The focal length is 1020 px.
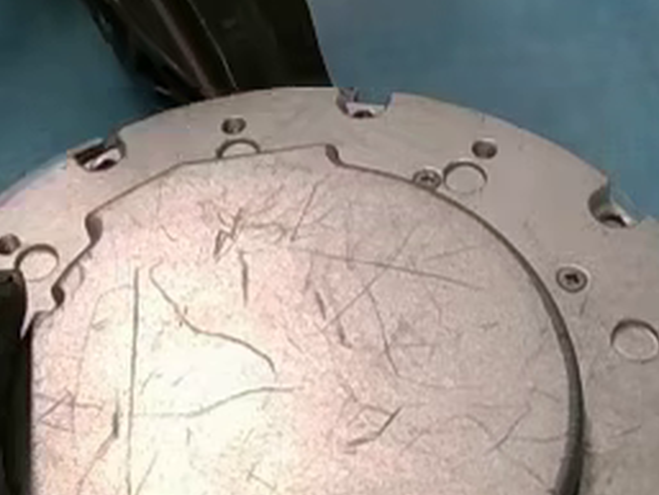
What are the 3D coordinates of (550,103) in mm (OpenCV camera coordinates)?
(38, -25, 178)

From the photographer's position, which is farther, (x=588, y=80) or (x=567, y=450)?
(x=588, y=80)

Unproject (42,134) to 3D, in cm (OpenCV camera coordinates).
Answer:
(-5.2, -2.0, 17.9)

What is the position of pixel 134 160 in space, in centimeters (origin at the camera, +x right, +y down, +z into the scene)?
(-2.2, -1.0, 11.5)

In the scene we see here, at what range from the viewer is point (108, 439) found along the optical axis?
0.090 metres

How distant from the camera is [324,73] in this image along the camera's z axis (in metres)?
0.161

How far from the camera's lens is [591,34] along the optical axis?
18.9cm

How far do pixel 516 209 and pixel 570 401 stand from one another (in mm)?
27

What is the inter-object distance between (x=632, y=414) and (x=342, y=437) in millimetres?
26

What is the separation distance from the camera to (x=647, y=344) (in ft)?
0.319

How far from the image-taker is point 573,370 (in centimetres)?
9.2

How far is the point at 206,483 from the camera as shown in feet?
0.283

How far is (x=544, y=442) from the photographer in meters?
0.087

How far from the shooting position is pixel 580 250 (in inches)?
4.18

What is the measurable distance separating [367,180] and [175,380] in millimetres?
30

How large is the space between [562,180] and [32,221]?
5.9cm

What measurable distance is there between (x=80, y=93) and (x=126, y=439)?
0.109 meters

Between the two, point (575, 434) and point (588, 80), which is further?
point (588, 80)

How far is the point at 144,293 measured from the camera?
9.9cm
